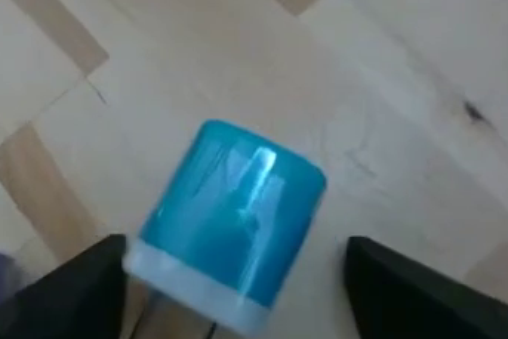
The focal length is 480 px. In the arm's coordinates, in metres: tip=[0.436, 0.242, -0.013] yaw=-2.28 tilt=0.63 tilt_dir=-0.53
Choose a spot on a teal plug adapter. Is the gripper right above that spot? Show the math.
Teal plug adapter: at (234, 227)
Spot straight below the gripper: (240, 256)
Offset right in the image: about 0.000 m
Offset up in the image: about 0.001 m
Image right, in the arm's axes = (cos(yaw), sin(yaw)) = (cos(-2.28), sin(-2.28)) = (-0.651, -0.759)
Image up, in the arm's axes = (-sin(yaw), cos(yaw)) = (0.759, -0.651)
Move = offset right * image right + offset up * image up = 0.000 * (-0.651, -0.759) + 0.001 * (0.759, -0.651) = (0.001, -0.001) m
Goal = tip + move = (0.436, 0.242) + (0.001, -0.001) = (0.437, 0.241) m
Length of the move = sqrt(0.001^2 + (-0.001)^2) = 0.001 m
Lined up (within 0.02 m)? 0.001 < 0.02, so yes
